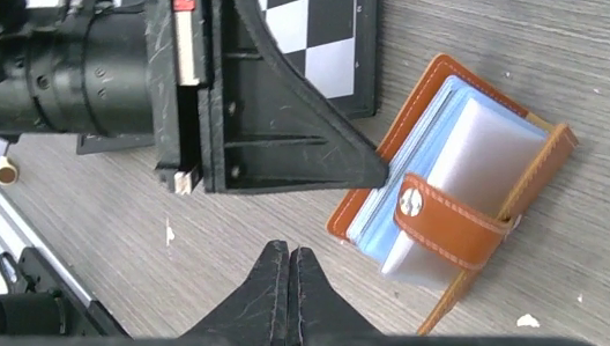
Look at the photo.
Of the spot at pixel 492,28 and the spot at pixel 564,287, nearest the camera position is the spot at pixel 564,287.
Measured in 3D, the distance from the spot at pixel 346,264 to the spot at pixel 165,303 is 17.4cm.
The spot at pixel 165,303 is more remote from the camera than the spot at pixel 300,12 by 6.6cm.
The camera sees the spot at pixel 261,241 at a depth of 35.6cm.
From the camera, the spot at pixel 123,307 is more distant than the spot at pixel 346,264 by 12.1cm.
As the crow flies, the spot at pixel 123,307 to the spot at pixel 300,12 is 29.3cm.
